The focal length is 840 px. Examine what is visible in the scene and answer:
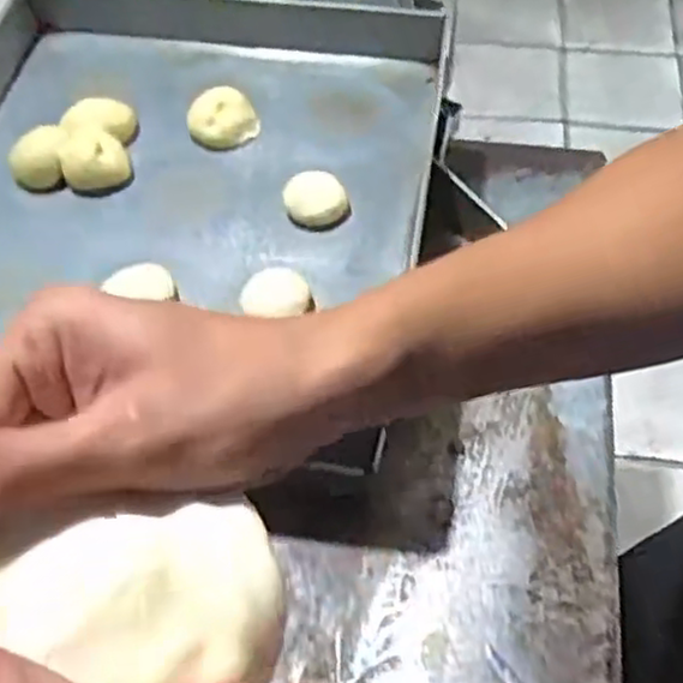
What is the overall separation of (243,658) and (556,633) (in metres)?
0.491

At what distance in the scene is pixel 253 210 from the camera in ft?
2.518

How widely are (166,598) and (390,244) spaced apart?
555 millimetres

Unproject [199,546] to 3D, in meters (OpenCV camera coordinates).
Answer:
(-0.042, 0.061, 0.254)

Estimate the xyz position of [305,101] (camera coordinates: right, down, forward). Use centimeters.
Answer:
(-3.8, -25.1, 86.4)

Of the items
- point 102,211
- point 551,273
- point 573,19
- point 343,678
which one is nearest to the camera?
point 551,273

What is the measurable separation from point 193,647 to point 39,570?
0.048 meters

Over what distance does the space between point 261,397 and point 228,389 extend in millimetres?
10

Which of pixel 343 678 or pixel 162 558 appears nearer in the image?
pixel 162 558

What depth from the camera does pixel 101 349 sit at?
0.835ft

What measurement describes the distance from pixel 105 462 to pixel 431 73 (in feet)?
2.360

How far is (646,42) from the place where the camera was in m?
2.389

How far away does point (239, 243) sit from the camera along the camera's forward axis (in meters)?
0.758

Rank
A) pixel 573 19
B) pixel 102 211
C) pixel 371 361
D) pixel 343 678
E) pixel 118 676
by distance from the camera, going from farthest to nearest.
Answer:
pixel 573 19 → pixel 102 211 → pixel 343 678 → pixel 371 361 → pixel 118 676

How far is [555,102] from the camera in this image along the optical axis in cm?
227.2

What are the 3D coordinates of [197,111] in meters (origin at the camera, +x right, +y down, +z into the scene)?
(-0.142, -0.228, 0.820)

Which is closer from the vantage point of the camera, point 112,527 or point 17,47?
point 112,527

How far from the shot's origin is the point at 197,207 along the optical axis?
0.786m

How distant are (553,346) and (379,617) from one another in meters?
0.415

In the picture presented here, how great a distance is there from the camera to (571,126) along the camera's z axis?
223.4 cm

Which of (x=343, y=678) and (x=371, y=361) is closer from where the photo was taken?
(x=371, y=361)

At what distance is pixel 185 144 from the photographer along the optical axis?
0.830 metres

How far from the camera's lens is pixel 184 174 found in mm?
809
